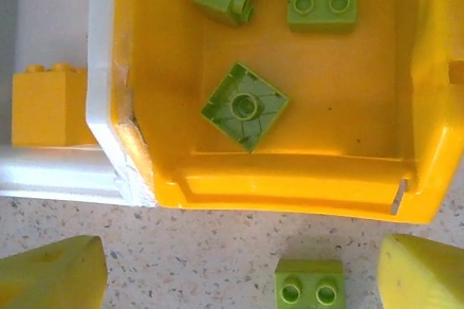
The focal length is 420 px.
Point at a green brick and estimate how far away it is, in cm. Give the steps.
Pixel: (309, 286)
Edge pixels: (277, 303), (345, 299)
Apparent size = sqrt((345 - 277)^2 + (303 - 299)^2) = 68 px
Real size: about 3.0 cm
Distance = focal length * real size / apparent size = 420 * 3.0 / 68 = 18.5 cm
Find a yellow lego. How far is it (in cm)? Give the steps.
Pixel: (48, 97)
Edge pixels: (50, 69), (54, 145)
Apparent size = sqrt((54 - 50)^2 + (145 - 69)^2) = 76 px
Real size: about 3.8 cm
Distance = focal length * real size / apparent size = 420 * 3.8 / 76 = 21.0 cm
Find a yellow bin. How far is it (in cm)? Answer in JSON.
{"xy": [367, 141], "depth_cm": 20.2}
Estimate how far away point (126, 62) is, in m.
0.150
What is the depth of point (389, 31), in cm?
20.2
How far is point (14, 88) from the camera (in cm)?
21.3
